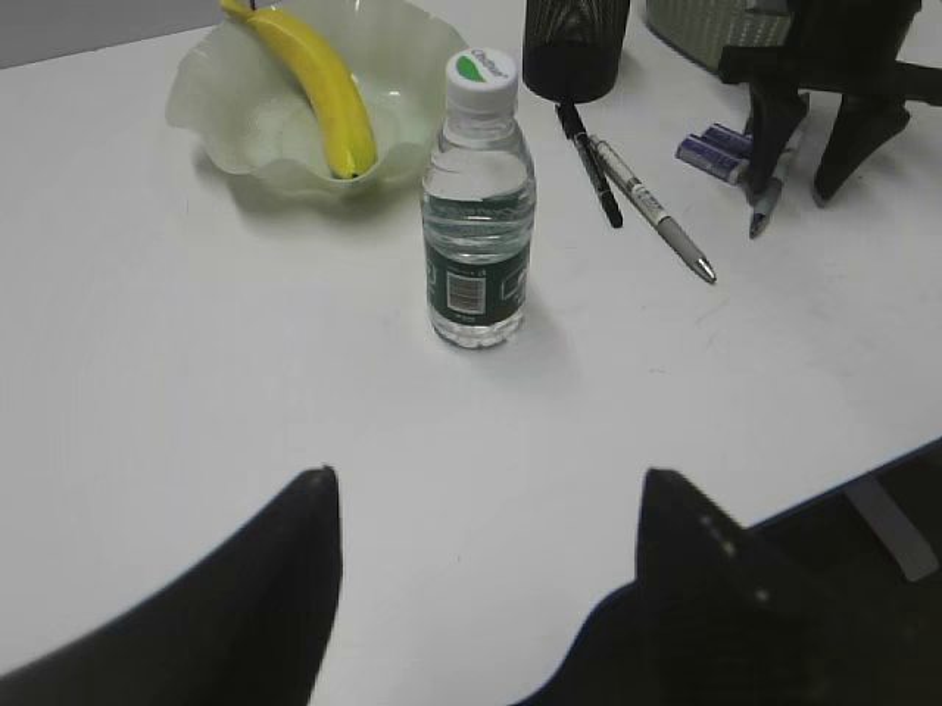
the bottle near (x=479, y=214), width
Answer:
The bottle near (x=479, y=214): about 5.6 centimetres.
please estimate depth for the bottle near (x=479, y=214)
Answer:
Estimated at 34.4 centimetres.
